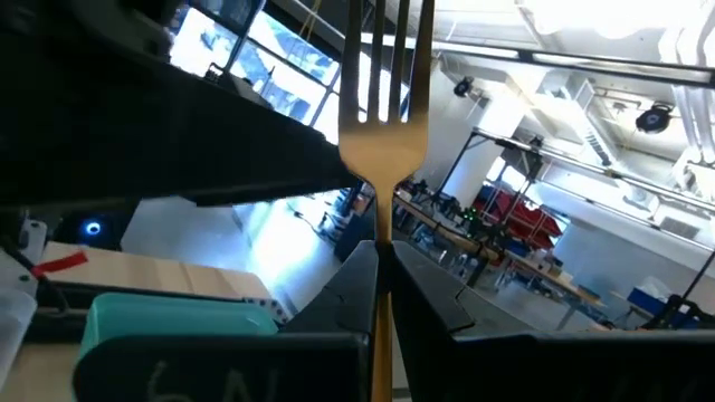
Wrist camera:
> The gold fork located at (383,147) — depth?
0.11 meters.
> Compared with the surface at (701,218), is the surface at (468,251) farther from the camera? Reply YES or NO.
NO.
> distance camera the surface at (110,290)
0.43 meters.
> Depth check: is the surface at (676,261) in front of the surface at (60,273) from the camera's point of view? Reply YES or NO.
NO.
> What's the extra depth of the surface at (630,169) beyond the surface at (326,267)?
1.08 meters.
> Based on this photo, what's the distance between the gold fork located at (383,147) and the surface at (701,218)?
5.83 meters.
